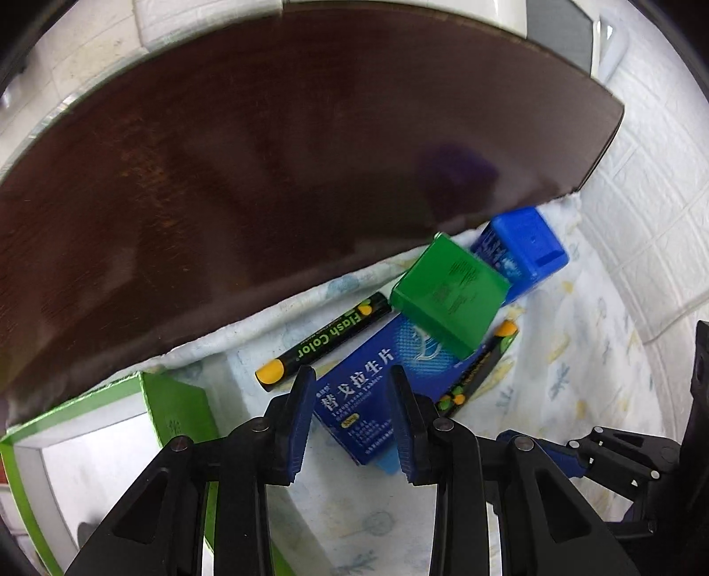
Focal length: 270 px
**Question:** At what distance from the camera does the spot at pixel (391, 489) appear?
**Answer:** It's 13.9cm away.

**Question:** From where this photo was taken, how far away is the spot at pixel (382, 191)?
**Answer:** 11.6cm, roughly.

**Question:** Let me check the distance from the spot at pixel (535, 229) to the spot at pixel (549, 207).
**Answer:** It comes to 8.5cm.

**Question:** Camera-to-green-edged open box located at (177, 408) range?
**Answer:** Depth: 10.9cm.

